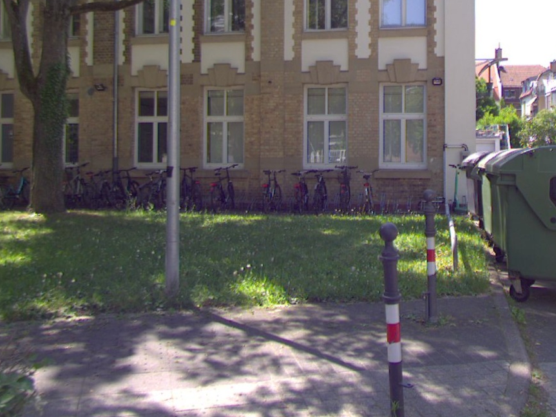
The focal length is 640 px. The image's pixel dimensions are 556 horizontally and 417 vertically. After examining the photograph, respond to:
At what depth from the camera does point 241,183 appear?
58.3ft

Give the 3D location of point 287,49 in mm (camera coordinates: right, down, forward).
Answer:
(263, -4148, 17171)

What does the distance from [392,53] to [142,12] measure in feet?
24.9

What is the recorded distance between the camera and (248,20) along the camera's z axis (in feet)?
57.0

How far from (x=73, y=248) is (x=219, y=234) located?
194 cm

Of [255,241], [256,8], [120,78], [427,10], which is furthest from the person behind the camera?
[120,78]

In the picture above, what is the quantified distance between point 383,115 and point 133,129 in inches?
283

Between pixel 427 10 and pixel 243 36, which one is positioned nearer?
pixel 427 10

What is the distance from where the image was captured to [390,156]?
17.4 meters

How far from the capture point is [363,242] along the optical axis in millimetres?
8939

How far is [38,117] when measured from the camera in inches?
498

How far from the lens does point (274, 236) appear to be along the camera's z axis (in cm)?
927

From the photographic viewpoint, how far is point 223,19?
58.1 feet

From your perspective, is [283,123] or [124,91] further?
[124,91]

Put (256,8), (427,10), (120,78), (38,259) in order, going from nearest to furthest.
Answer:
(38,259)
(427,10)
(256,8)
(120,78)

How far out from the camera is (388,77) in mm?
16508

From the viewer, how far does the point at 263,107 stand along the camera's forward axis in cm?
1735

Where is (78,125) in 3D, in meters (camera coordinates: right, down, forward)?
(-5.67, -2.33, 18.86)

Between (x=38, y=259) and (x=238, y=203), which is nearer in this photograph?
(x=38, y=259)

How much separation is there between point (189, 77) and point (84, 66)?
323cm

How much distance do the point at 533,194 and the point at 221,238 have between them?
4.55 metres

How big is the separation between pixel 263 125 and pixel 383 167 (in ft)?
11.3

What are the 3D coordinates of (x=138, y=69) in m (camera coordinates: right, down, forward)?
(-3.94, -3.83, 18.40)
